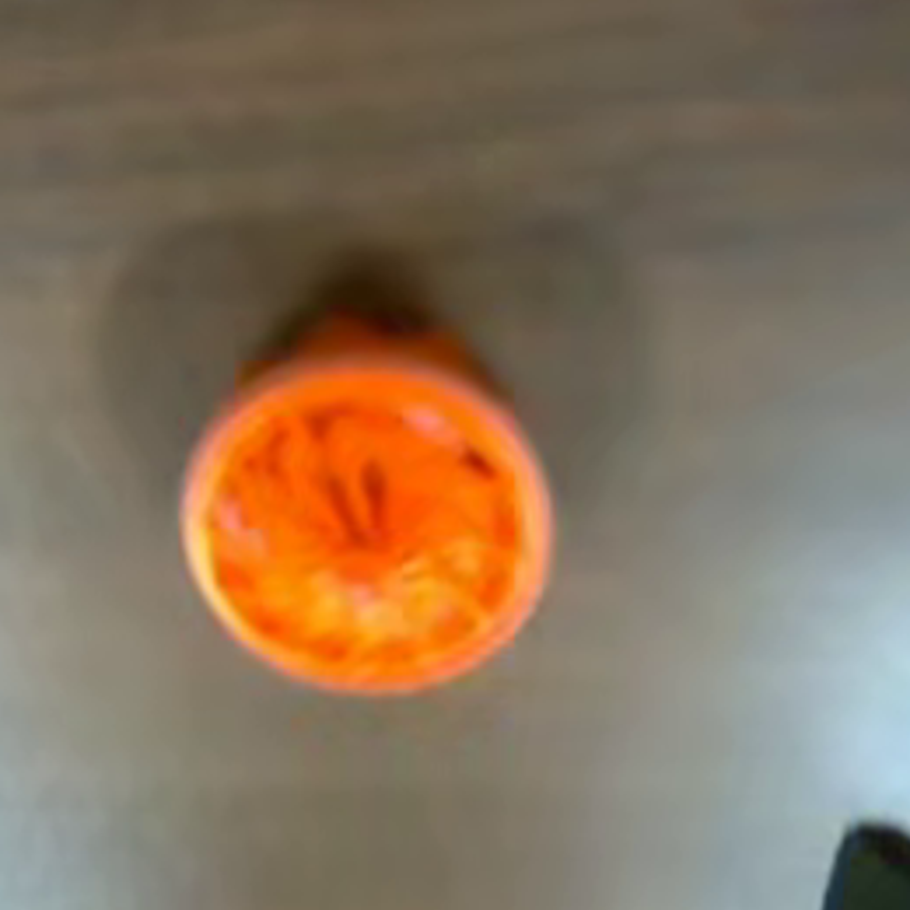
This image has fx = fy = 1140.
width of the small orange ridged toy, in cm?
5.2 centimetres.
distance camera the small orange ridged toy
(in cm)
15.8 centimetres.
